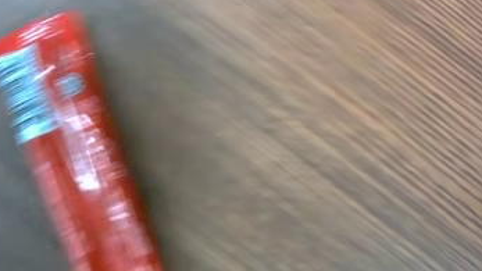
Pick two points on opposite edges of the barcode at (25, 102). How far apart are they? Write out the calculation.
Real size ≈ 3.1 cm
Edge pixels: (8, 53), (37, 136)
Size in the image = sqrt((37 - 8)^2 + (136 - 53)^2) = 88 px
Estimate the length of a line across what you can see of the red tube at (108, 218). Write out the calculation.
Real size ≈ 2.8 cm
Edge pixels: (61, 236), (142, 207)
Size in the image = sqrt((142 - 61)^2 + (236 - 207)^2) = 86 px
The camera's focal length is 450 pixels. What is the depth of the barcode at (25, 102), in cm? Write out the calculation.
Depth = focal length * real size / size in the image = 450 * 3.1 / 88 = 15.9 cm
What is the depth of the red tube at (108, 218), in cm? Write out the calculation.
Depth = focal length * real size / size in the image = 450 * 2.8 / 86 = 14.7 cm
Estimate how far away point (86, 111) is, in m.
0.15
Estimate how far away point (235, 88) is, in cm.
16.8
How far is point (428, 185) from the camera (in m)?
0.17
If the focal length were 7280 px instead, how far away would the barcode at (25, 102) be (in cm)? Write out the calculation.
Depth = focal length * real size / size in the image = 7280 * 3.1 / 88 = 256.5 cm
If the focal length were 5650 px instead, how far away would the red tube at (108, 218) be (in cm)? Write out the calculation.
Depth = focal length * real size / size in the image = 5650 * 2.8 / 86 = 184.0 cm
